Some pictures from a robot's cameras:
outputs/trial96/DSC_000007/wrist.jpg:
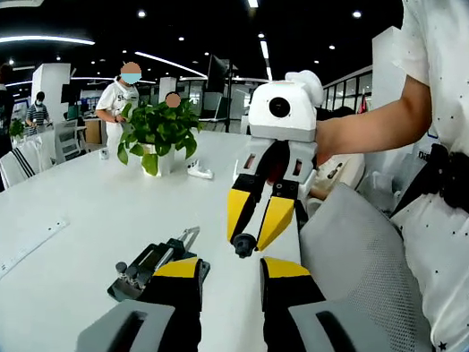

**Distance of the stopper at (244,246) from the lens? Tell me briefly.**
13.9 centimetres, roughly.

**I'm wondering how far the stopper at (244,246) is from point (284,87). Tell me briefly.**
That's roughly 15.8 centimetres.

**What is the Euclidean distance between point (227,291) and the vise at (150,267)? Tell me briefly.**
Around 12.9 centimetres.

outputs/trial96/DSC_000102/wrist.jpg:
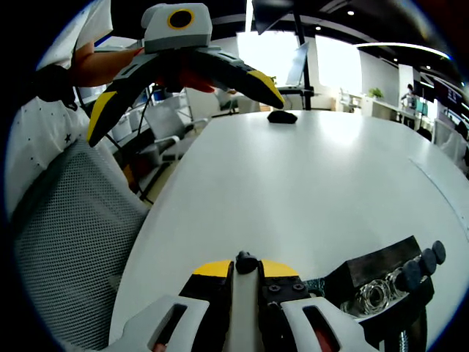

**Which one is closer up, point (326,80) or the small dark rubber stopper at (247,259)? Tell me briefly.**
The small dark rubber stopper at (247,259) is nearer.

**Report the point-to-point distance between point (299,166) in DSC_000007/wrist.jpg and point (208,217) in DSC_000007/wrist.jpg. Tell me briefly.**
About 32.1 centimetres, straight-line.

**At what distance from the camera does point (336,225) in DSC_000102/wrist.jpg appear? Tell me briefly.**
It's 14.0 centimetres away.

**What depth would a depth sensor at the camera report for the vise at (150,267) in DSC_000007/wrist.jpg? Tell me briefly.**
Its depth is about 24.2 centimetres.

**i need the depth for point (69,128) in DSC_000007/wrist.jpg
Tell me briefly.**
It's roughly 175.3 centimetres from the lens.

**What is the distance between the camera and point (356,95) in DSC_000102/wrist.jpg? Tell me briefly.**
About 260.9 centimetres from the camera.

